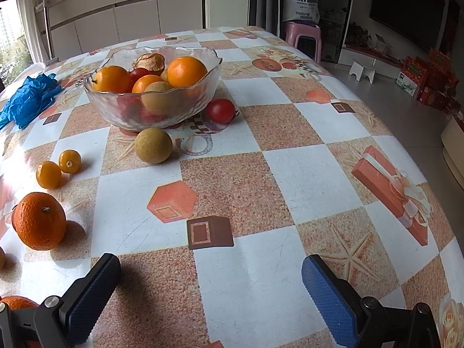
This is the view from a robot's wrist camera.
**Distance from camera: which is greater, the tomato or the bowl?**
the tomato

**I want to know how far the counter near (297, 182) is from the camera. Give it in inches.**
6 inches

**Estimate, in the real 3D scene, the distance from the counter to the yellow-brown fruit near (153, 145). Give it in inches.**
4 inches

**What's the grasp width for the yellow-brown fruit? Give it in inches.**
1 inch

